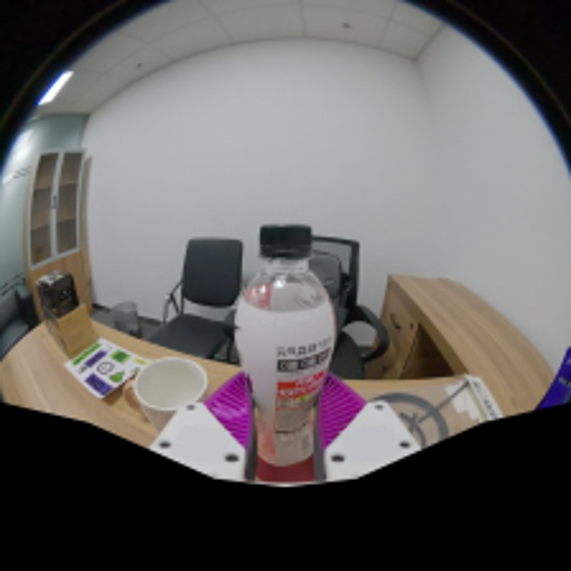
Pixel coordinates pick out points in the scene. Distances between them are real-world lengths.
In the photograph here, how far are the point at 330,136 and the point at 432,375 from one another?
1.42 meters

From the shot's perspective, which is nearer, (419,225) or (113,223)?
(419,225)

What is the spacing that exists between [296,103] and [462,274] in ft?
4.80

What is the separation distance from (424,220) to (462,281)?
51.4cm

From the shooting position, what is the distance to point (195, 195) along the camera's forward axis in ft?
4.53

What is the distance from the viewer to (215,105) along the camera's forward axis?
115.1cm

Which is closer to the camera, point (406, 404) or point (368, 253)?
point (406, 404)

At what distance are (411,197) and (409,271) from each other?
500 mm

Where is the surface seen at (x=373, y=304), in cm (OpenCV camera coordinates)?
(60.4, 13.6, 145.5)

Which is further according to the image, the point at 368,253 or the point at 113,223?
the point at 113,223

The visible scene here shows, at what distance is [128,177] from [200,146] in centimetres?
76.0

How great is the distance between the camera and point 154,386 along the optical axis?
8.74 inches

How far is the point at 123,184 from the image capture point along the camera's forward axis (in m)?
1.40

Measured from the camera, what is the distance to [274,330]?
0.10m

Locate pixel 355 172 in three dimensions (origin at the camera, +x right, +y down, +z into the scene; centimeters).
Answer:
(43.4, -70.2, 121.4)

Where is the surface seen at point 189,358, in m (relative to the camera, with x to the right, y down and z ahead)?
(-0.183, 0.140, 0.381)

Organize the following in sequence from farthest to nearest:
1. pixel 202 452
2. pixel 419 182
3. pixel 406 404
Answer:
pixel 419 182, pixel 406 404, pixel 202 452

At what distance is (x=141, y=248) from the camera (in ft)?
5.12

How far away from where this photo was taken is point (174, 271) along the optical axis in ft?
5.18

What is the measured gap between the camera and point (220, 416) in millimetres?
88

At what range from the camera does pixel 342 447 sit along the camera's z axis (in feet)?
0.22

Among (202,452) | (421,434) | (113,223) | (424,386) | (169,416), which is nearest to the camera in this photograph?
(202,452)

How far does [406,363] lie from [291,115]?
151.2cm
